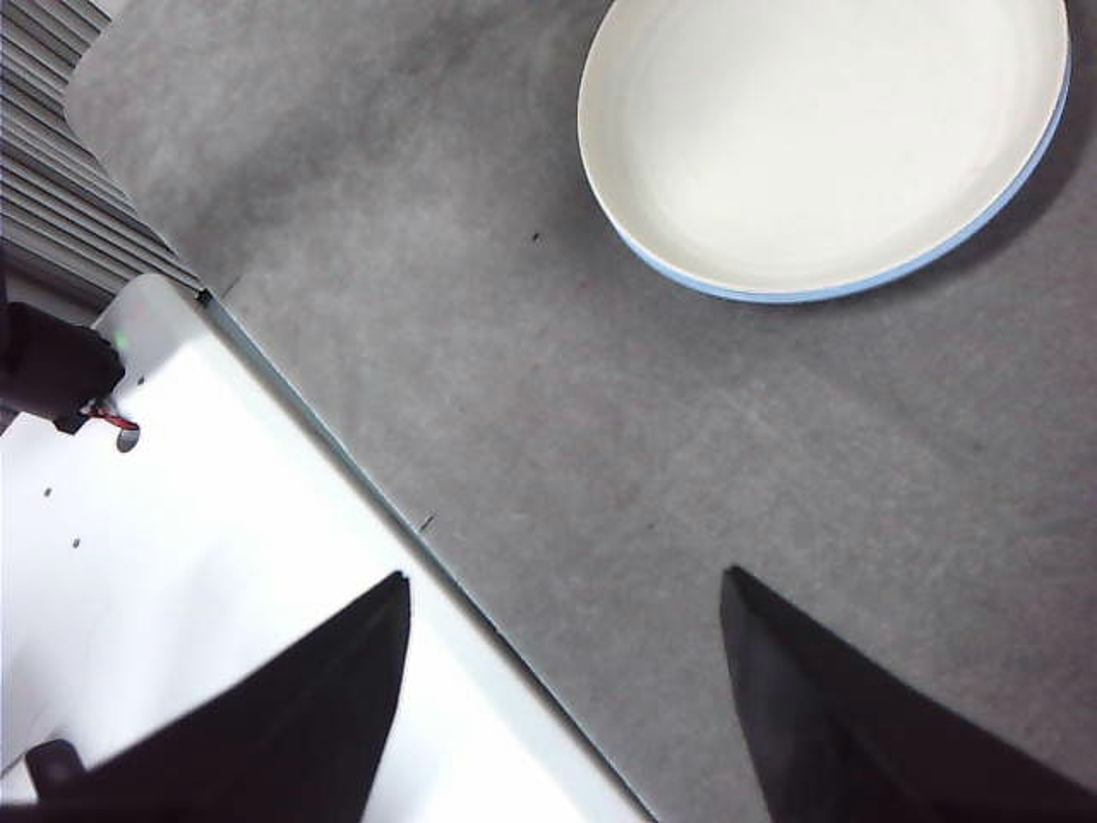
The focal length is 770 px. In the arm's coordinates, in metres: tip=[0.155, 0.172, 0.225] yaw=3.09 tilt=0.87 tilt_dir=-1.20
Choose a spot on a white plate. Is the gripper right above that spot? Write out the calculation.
White plate: pixel (782, 150)
Spot straight below the gripper: (791, 680)
Error right in the picture ≈ 0.022 m
Error up in the picture ≈ 0.227 m
Picture right, in the arm's axes = (cos(yaw), sin(yaw)) = (cos(3.09), sin(3.09)) = (-0.999, 0.052)
Picture up, in the arm's axes = (-sin(yaw), cos(yaw)) = (-0.052, -0.999)
Move = error right × picture right + error up × picture up = 0.022 × (-0.999, 0.052) + 0.227 × (-0.052, -0.999) = (-0.034, -0.226) m
Target = tip + move = (0.155, 0.172) + (-0.034, -0.226) = (0.121, -0.054) m
Length of the move = √((-0.034)² + (-0.226)²) = 0.229 m
Lined up (within 0.02 m)? 0.229 ≥ 0.02, so no
